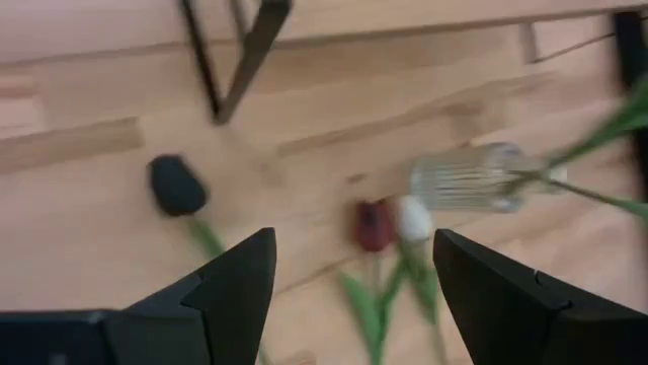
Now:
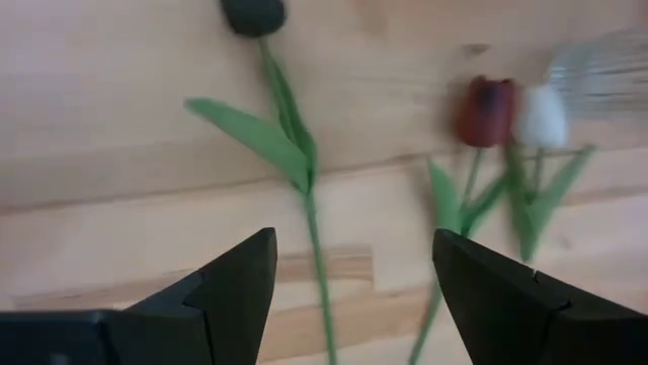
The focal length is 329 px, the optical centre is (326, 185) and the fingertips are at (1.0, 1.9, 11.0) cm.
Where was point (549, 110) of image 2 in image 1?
[416, 212]
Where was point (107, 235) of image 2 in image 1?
out of view
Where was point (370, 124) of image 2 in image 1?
[289, 251]
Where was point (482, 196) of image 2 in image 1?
[389, 283]
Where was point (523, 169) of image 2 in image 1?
[413, 254]
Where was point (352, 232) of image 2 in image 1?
[294, 343]
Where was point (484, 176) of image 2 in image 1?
[386, 268]
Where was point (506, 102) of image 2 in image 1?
[384, 217]
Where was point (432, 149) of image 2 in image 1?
[342, 258]
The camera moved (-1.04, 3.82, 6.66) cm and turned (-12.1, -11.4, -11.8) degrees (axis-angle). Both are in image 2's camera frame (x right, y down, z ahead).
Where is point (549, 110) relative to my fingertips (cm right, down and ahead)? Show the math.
Same point in image 1: (416, 212)
Lens distortion: small
Corrected for the turn = (416, 212) rotated by (12.1, 11.4, 11.8) degrees = (490, 168)
Parallax in x = 490 − 549 = -59 px
Pixels from centre = 490 − 326 = 164 px
Depth = (focal length × move right − pixels from centre × move ahead) ÷ parallax = (329 × (-1.04) − 164 × 6.66) ÷ (-59) = (-342.16 − 1092.24) ÷ (-59) = -1434.4 ÷ (-59) = 24.3 cm
Right of the camera ≈ 16.7 cm
Down from the camera ≈ -5.6 cm
From the fingertips = (right, down, depth) − fingertips = (16.7, -5.6, 24.3) − (1.0, 1.9, 11.0) = (15.7, -7.5, 13.3) cm
Between the fingers? no
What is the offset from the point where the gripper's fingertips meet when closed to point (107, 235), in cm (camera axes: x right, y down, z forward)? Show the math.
Same point in image 1: out of view, so can't triangulate
Depth ≈ 20.7 cm
Right of the camera ≈ -14.0 cm
Down from the camera ≈ 3.2 cm
From the fingertips = (right, down, depth) − fingertips = (-14.0, 3.2, 20.7) − (1.0, 1.9, 11.0) = (-15.0, 1.3, 9.7) cm
Between the fingers? no
